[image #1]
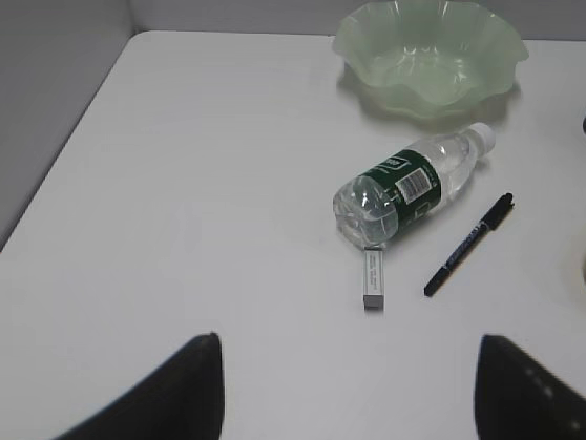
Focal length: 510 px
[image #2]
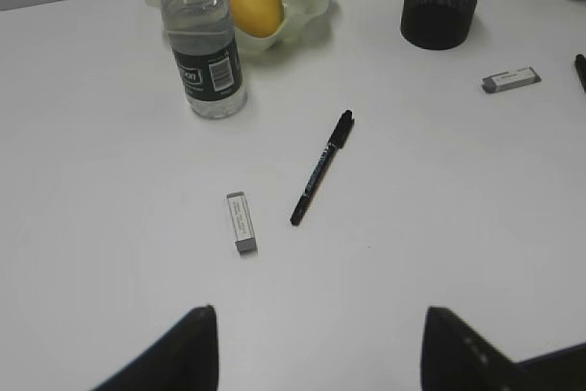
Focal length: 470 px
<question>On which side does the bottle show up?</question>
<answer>left</answer>
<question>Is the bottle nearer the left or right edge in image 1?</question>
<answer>right</answer>
